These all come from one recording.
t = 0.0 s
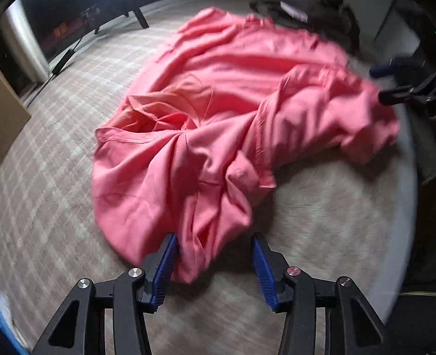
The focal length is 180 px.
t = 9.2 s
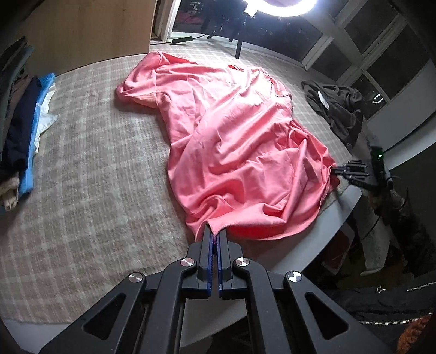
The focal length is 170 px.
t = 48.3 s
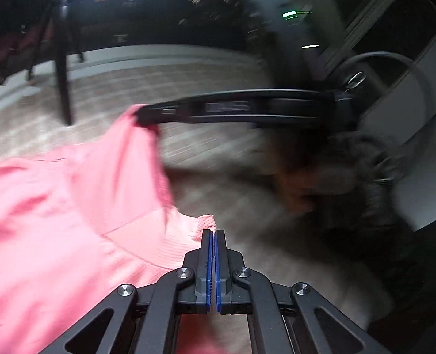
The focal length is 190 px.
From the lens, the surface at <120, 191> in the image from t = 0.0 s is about 0.120 m away.
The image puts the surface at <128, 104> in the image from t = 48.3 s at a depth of 0.246 m.
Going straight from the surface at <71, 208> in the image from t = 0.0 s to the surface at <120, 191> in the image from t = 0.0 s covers 0.076 m.
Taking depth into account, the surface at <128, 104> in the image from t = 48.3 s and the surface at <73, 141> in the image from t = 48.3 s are 0.100 m apart.
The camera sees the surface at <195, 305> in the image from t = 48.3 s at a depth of 0.059 m.
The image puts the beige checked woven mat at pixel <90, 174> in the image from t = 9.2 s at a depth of 0.188 m.
